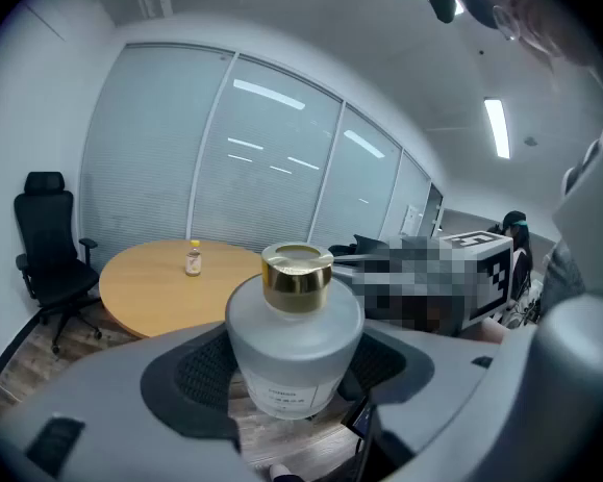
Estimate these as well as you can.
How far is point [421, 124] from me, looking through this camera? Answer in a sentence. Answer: Point [421, 124] is at a depth of 1.855 m.
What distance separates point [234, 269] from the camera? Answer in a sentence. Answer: The estimated depth of point [234, 269] from the camera is 0.850 m.
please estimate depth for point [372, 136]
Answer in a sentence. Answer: Measured from the camera, point [372, 136] is 1.568 m away.
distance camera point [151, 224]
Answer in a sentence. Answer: Seen from the camera, point [151, 224] lies at a depth of 0.940 m.
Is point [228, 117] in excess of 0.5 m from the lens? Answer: yes
